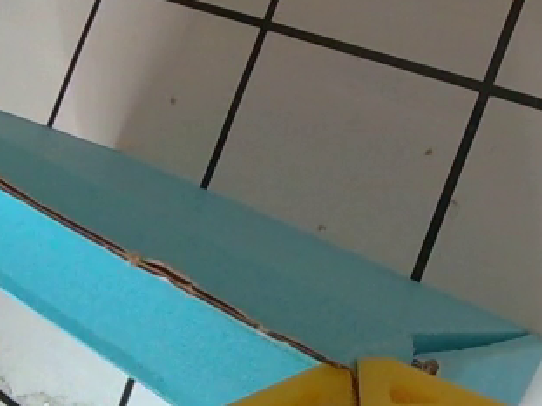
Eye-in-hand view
Is point (342,75) out past 10 cm from the camera? -> yes
Report the point-to-point distance between point (246,143) and point (81,46). -> Best guess: 11.3 cm.
Are the camera and point (246,143) separated by more than 10 cm? -> yes
Need depth of point (537,176) from the camera. -> 22.4 cm from the camera.
